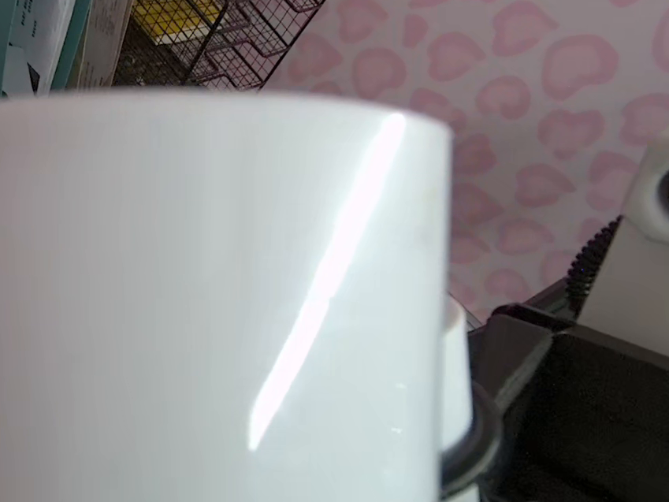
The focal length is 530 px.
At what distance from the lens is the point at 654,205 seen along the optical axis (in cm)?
20.2

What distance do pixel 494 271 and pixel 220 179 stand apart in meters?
0.86

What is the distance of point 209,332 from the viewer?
0.173 feet

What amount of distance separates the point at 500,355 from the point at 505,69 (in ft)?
2.06

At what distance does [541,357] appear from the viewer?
0.699 ft

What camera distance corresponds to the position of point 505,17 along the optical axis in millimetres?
738

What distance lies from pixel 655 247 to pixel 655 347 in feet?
0.11

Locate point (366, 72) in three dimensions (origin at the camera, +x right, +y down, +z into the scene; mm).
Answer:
(35, -241, 811)

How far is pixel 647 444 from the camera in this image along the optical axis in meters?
0.21

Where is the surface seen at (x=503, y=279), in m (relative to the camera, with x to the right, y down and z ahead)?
(0.225, 0.038, 0.887)

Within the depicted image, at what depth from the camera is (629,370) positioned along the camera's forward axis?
0.21m

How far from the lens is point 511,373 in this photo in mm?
201

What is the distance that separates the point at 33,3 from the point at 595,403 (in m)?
0.43

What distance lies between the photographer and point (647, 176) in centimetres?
19.9

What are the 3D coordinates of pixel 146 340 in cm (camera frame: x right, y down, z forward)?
(-1.9, 0.9, 5.1)

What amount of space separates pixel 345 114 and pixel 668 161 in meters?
0.16

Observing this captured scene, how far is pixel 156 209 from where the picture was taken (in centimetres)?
4.9

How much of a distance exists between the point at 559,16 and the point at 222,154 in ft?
2.50
